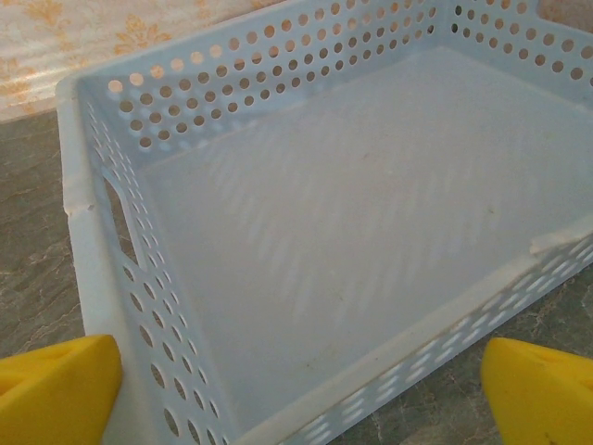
what's the in-plane offset to the light blue basket near column 93, row 240 from the tool tip's line
1) 7cm to the right, 1cm up
2) 7cm to the left, 1cm up
2
please estimate depth for the light blue basket near column 93, row 240
1) 24cm
2) 7cm
3) 13cm
4) 3cm
3
